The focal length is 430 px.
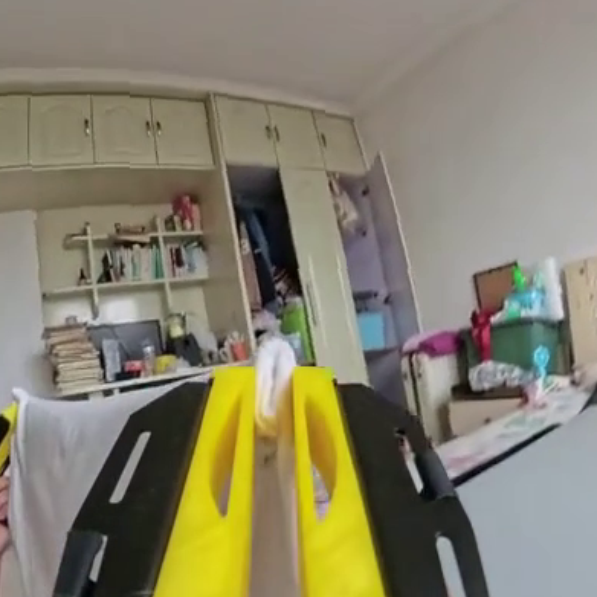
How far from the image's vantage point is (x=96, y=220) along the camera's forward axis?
13.414 feet

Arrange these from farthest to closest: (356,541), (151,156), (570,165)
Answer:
(151,156) > (570,165) > (356,541)

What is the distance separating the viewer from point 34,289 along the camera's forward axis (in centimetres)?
367.4

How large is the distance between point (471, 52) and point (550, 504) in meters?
4.24

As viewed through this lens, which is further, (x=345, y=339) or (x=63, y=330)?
(x=345, y=339)

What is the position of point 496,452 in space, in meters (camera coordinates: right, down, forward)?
(0.753, 0.550, 1.461)

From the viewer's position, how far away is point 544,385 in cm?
253.9

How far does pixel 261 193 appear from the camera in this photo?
4449 millimetres

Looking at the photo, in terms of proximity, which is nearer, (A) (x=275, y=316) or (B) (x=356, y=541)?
(B) (x=356, y=541)

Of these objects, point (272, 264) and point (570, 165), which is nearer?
point (570, 165)

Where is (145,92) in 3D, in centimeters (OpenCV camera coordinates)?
(-143.3, -203.6, 387.4)

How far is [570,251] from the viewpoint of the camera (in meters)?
3.03

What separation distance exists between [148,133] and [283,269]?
183.0cm

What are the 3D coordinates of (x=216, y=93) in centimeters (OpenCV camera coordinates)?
(-79.6, -206.9, 412.7)

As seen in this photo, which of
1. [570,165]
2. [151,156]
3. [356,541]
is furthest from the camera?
[151,156]

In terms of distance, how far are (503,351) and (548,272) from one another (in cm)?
75.7

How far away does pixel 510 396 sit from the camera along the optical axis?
104.98 inches

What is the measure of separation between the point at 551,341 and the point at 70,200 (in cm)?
438.5

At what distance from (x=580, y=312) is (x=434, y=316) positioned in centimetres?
149.2

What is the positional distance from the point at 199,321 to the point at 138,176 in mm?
1522

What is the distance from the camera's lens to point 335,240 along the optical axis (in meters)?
4.45

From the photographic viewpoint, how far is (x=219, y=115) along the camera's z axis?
4.08m

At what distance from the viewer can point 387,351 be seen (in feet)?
15.06
